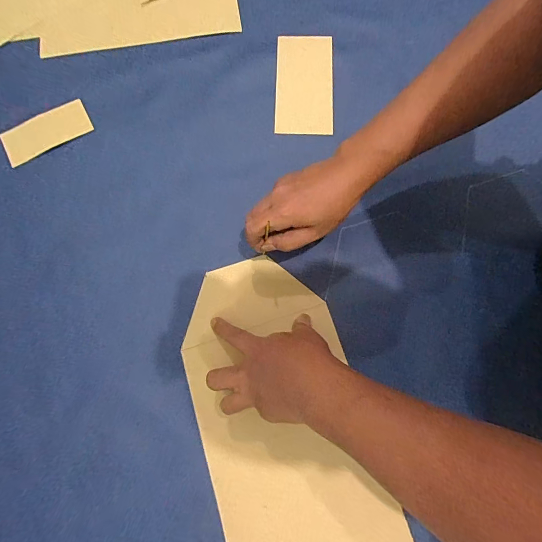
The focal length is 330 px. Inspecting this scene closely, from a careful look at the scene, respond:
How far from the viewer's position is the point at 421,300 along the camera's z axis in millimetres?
407

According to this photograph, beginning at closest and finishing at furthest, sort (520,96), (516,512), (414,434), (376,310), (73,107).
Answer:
(516,512) < (414,434) < (520,96) < (376,310) < (73,107)

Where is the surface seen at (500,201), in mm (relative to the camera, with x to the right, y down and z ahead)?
(301, -91, 422)

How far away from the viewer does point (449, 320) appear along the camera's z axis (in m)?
0.407

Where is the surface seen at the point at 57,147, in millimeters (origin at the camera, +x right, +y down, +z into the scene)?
(-295, -172, 458)

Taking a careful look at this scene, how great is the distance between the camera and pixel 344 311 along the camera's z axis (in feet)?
1.324

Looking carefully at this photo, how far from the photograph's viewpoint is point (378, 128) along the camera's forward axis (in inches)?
12.30

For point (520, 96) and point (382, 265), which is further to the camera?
point (382, 265)

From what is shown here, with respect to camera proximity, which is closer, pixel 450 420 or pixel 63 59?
pixel 450 420

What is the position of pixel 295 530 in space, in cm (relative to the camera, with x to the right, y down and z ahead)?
(2.6, 26.5, 35.7)

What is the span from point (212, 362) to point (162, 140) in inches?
12.14

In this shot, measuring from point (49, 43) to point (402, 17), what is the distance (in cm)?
55.1

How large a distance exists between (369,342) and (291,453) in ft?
0.487

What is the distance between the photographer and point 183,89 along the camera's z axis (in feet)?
1.540

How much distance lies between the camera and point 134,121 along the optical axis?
46.7 centimetres

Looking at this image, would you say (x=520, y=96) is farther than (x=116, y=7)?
No

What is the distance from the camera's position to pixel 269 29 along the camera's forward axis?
0.491 metres

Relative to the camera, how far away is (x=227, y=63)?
0.481 m

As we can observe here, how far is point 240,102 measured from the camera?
1.503 feet

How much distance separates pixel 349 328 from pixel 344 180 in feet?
0.578

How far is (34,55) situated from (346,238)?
0.538 meters

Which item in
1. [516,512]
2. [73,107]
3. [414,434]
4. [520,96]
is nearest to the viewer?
[516,512]

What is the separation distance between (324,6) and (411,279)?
0.438 meters
